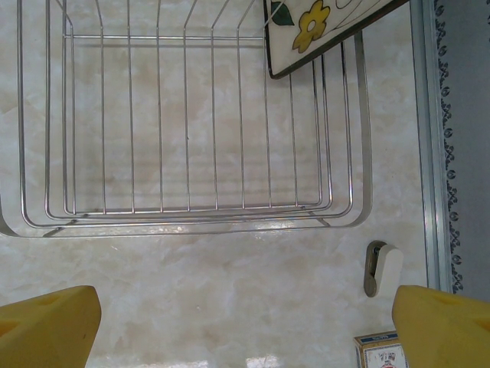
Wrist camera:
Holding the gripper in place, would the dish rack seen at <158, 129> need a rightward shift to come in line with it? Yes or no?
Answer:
Yes
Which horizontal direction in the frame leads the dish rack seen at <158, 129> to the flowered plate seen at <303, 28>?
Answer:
right
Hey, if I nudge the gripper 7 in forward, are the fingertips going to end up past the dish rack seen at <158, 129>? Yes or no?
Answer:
No
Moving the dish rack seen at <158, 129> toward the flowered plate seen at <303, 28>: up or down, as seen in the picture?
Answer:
up
